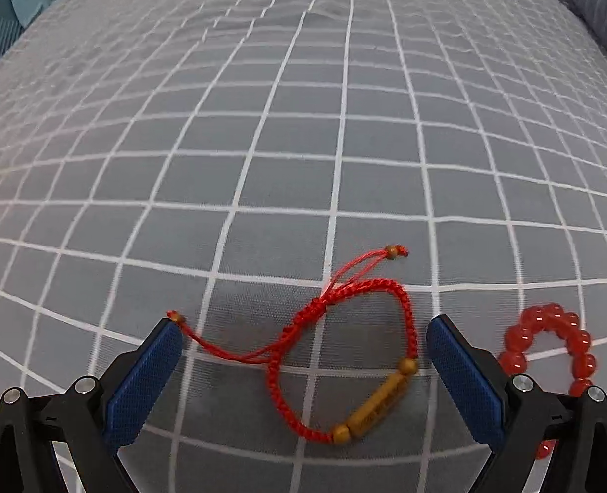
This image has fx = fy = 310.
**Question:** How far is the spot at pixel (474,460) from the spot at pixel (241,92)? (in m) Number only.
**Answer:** 0.251

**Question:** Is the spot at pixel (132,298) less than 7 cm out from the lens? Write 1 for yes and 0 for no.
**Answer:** 0

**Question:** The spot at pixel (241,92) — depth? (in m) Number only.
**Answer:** 0.193

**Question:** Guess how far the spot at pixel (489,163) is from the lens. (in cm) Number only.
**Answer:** 16.0

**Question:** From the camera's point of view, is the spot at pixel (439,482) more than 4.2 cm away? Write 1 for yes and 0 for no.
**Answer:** 1

